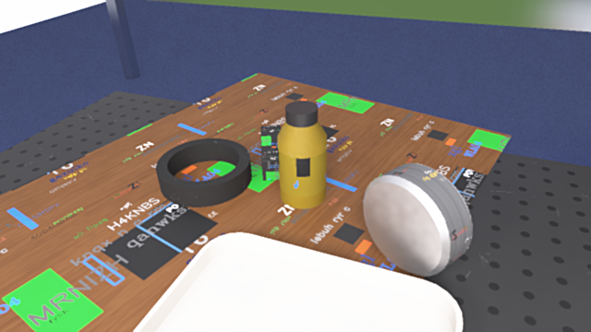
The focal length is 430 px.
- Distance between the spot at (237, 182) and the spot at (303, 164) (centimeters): 8 centimeters
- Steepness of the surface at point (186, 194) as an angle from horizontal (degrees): 90°
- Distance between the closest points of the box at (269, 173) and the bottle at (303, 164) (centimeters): 1 centimeter
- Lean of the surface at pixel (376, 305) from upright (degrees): 90°
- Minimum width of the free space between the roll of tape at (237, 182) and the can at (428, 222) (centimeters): 14 centimeters
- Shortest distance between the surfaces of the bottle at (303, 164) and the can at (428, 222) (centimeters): 6 centimeters
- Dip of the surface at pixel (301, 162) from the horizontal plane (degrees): 90°
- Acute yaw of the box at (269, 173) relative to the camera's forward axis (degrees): 3°
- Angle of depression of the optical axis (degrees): 33°
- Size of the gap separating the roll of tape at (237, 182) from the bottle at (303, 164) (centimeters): 4 centimeters
